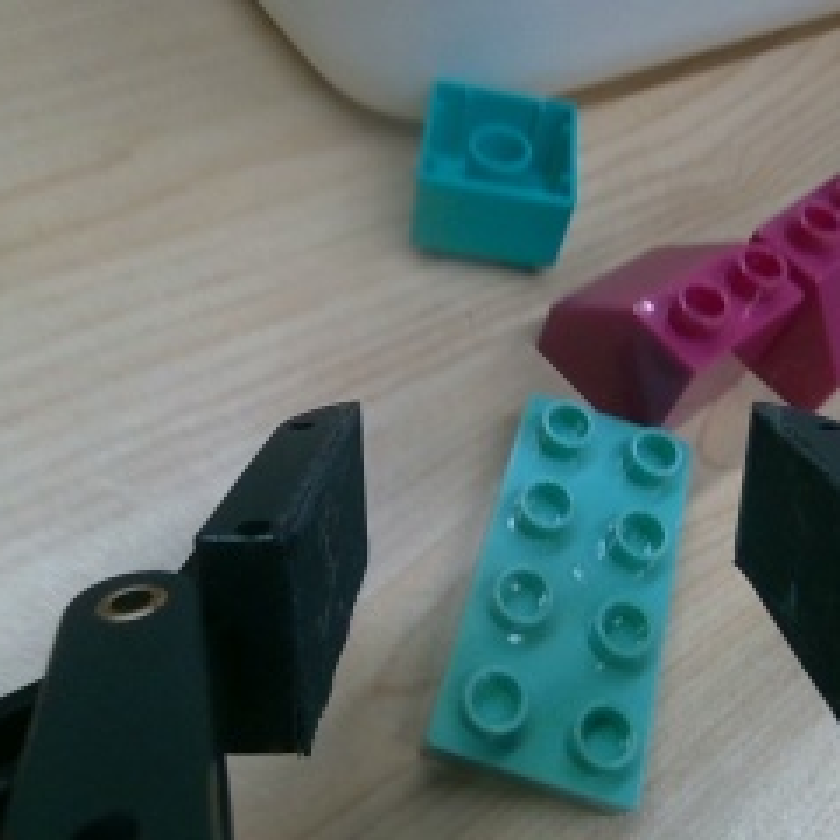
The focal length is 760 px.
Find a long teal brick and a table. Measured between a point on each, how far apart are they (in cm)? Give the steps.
Long teal brick: pixel (568, 607), depth: about 11.9 cm
Table: pixel (1, 264), depth: about 14.7 cm
Gap in the image plane: about 12.3 cm
Depth gap = 14.7 - 11.9 = 2.8 cm
Distance = sqrt(gap in the image plane^2 + depth gap^2) = sqrt(12.3^2 + 2.8^2) = 12.6 cm
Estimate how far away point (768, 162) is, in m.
0.202
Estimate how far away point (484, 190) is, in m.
0.147
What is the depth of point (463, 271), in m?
0.165
